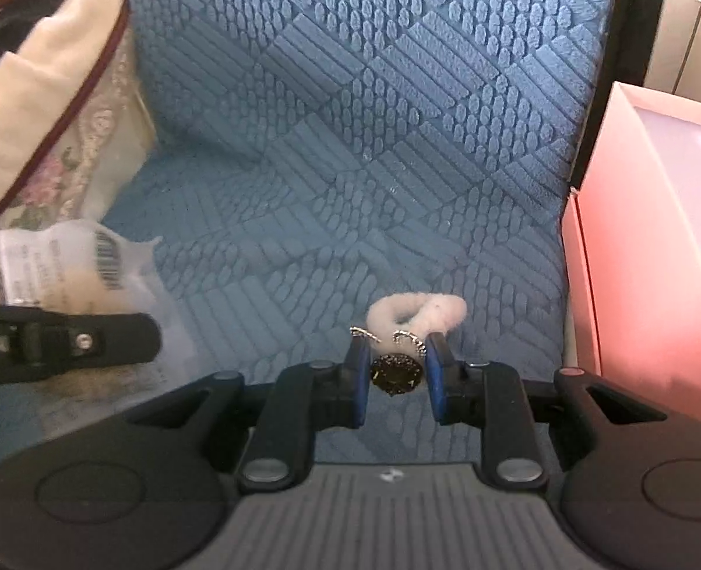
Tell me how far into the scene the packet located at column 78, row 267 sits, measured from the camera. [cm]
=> 13.3
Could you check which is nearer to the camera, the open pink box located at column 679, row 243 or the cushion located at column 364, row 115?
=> open pink box
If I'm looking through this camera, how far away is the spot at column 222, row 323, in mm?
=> 249
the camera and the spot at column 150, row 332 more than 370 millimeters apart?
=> No
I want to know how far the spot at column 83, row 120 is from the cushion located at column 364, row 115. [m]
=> 0.221
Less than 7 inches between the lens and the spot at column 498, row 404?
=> Yes
